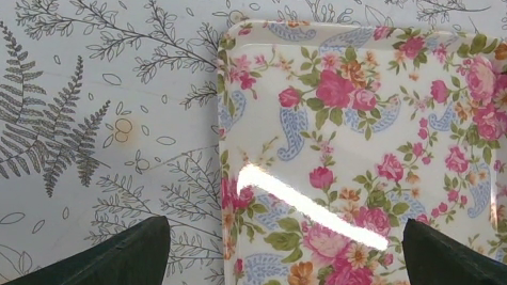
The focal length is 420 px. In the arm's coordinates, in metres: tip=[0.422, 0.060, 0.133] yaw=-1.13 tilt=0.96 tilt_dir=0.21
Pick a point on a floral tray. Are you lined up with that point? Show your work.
Floral tray: at (359, 131)
Going straight down, the gripper lands at: (235, 217)
Gap right in the picture ≈ 0.081 m
Gap up in the picture ≈ 0.055 m
Picture right, in the arm's axes = (cos(yaw), sin(yaw)) = (cos(-1.13), sin(-1.13)) = (0.427, -0.904)
Picture up, in the arm's axes = (-sin(yaw), cos(yaw)) = (0.904, 0.427)
Move = gap right * picture right + gap up * picture up = 0.081 * (0.427, -0.904) + 0.055 * (0.904, 0.427) = (0.084, -0.050) m
Target = tip + move = (0.422, 0.060) + (0.084, -0.050) = (0.506, 0.010) m
Distance to move = sqrt(0.084^2 + (-0.050)^2) = 0.098 m
Lined up (within 0.02 m)? 0.098 >= 0.02, so no
